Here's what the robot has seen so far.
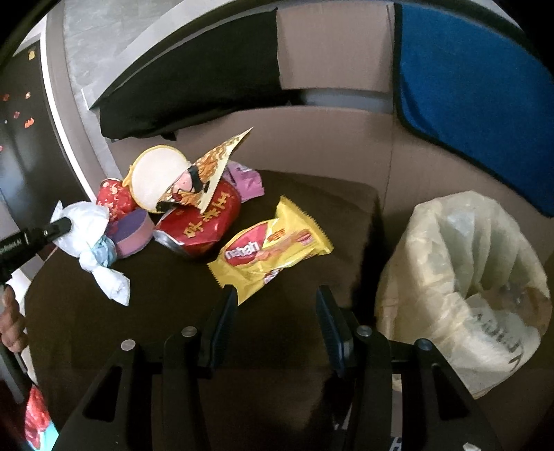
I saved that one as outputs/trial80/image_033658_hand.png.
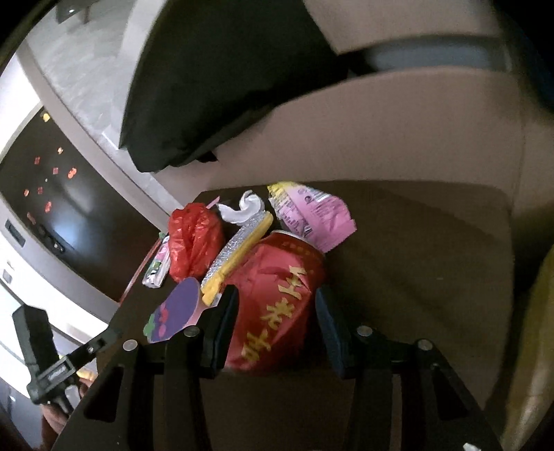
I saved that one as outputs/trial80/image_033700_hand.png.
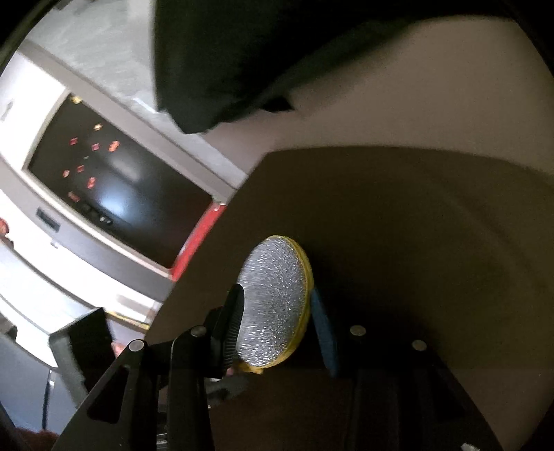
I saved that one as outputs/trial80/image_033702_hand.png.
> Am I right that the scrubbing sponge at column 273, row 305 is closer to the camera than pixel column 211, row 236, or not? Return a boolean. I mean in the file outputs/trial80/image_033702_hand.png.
true
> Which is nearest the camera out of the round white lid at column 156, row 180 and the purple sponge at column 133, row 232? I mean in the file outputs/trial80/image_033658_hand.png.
purple sponge
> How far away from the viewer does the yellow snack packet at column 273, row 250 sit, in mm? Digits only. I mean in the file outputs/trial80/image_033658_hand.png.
206
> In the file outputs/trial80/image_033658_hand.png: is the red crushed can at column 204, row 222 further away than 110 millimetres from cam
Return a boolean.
true
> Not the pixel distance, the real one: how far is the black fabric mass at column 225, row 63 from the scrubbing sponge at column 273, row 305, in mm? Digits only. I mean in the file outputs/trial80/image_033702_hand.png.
241
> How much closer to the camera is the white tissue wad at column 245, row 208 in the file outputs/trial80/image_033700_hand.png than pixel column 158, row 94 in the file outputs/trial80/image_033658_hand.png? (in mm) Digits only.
49
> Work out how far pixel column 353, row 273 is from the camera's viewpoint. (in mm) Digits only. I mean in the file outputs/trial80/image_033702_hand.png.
145
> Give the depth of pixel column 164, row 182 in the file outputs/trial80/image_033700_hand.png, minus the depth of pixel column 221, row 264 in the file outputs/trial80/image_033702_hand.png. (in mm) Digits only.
412
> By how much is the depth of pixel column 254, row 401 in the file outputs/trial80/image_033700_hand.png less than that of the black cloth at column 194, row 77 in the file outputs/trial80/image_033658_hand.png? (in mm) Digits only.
133
